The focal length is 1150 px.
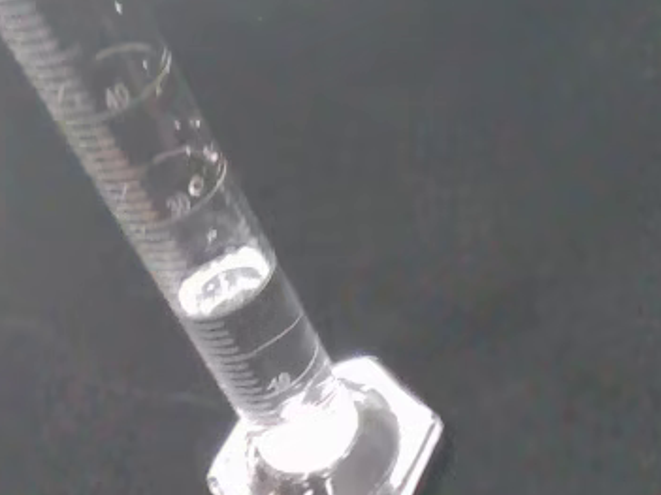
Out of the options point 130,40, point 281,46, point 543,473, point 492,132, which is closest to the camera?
point 130,40

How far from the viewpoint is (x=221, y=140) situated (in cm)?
42.9

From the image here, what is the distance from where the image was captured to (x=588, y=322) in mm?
304

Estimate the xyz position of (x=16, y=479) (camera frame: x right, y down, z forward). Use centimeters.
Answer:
(-9.1, 6.7, 33.4)

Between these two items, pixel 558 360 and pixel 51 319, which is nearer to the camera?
pixel 558 360

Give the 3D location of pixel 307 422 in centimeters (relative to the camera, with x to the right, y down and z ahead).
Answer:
(-0.5, 4.2, 27.6)

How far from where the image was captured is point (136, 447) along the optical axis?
32.6cm

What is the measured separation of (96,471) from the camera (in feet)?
1.066

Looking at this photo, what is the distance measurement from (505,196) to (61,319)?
0.151 meters

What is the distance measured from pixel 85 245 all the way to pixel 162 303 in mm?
55

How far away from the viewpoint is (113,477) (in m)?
0.321

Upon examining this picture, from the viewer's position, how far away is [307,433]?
277 millimetres

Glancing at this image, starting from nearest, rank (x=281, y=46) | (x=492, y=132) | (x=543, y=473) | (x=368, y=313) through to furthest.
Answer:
(x=543, y=473) < (x=368, y=313) < (x=492, y=132) < (x=281, y=46)

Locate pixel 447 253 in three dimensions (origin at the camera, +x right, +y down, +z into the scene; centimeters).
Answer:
(3.4, 0.2, 34.2)

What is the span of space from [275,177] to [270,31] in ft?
0.336

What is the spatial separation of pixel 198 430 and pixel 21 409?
0.067m

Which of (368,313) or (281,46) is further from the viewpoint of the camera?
(281,46)

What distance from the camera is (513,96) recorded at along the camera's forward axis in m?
0.387

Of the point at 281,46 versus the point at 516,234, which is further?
the point at 281,46

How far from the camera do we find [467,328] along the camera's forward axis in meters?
0.317

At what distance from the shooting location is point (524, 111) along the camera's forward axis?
1.242 ft

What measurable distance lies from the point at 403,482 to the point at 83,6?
0.467 feet

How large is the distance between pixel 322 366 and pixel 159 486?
6.8 centimetres
